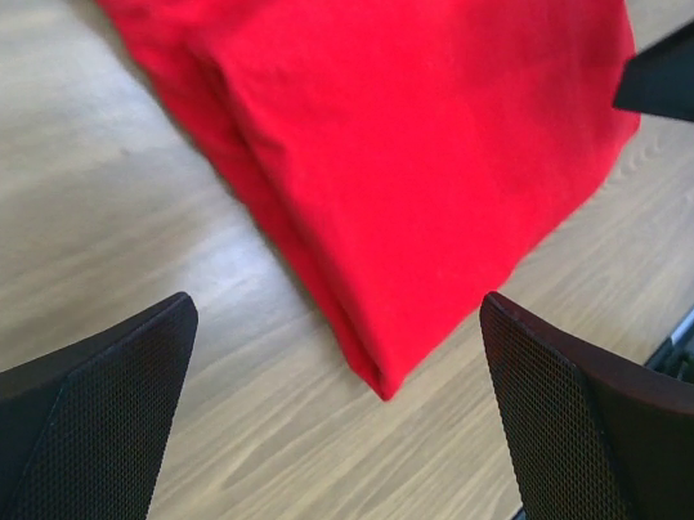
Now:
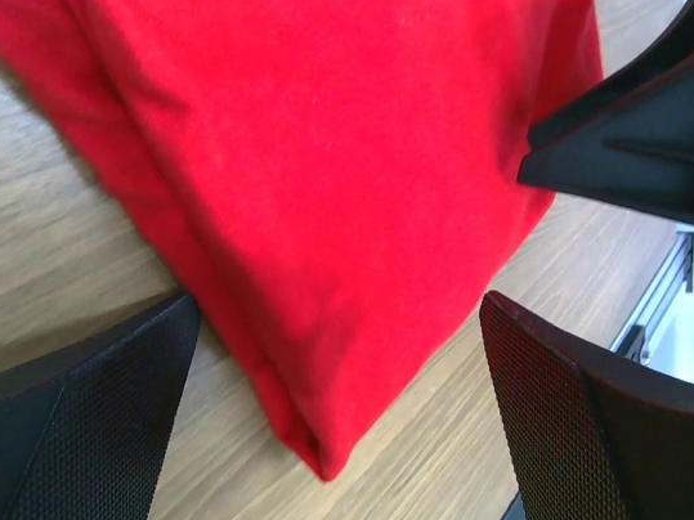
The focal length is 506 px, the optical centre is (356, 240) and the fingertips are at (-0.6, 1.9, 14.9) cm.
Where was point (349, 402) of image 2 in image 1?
[400, 342]
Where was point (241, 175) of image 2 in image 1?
[318, 186]
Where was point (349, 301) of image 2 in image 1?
[398, 270]
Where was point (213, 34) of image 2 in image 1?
[297, 99]
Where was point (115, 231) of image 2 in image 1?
[244, 222]
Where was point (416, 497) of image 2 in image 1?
[468, 434]
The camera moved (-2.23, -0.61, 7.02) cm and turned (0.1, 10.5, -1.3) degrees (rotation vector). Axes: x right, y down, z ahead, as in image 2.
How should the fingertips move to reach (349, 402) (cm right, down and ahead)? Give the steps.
Same point in image 1: (400, 342)
Lens distortion: small
With the camera's turn undone = (400, 342) rotated by (-0.1, -10.5, 1.3) degrees = (305, 343)
Parallax in y = 343 − 402 = -59 px
Pixels from centre = 343 − 240 = 103 px
Depth = (focal length × move down − pixels from centre × move ahead) ÷ parallax = (506 × (-0.61) − 103 × 7.02) ÷ (-59) = (-308.66 − 723.06) ÷ (-59) = -1031.72 ÷ (-59) = 17.5 cm
Right of the camera = (x − centre x) × depth ÷ focal length = (349 − 356) × 17.5 ÷ 506 = -0.2 cm
Down from the camera = (y − centre y) × depth ÷ focal length = (402 − 240) × 17.5 ÷ 506 = 5.6 cm
Offset = (right, down, depth) − fingertips = (-0.2, 5.6, 17.5) − (-0.6, 1.9, 14.9) = (0.4, 3.7, 2.6) cm
Is that point where the fingertips would close? no
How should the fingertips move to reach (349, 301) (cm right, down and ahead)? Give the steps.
Same point in image 1: (398, 270)
Lens distortion: small
With the camera's turn undone = (398, 270) rotated by (-0.1, -10.5, 1.3) degrees = (304, 271)
Parallax in x = 304 − 349 = -45 px
Pixels from centre = 304 − 356 = -52 px
Depth = (focal length × move right − pixels from centre × move ahead) ÷ parallax = (506 × (-2.23) − (-52) × 7.02) ÷ (-45) = (-1128.38 − (-365.04)) ÷ (-45) = -763.34 ÷ (-45) = 17.0 cm
Right of the camera = (x − centre x) × depth ÷ focal length = (349 − 356) × 17.0 ÷ 506 = -0.2 cm
Down from the camera = (y − centre y) × depth ÷ focal length = (301 − 240) × 17.0 ÷ 506 = 2.0 cm
Offset = (right, down, depth) − fingertips = (-0.2, 2.0, 17.0) − (-0.6, 1.9, 14.9) = (0.4, 0.1, 2.1) cm
Is that point where the fingertips would close? maybe
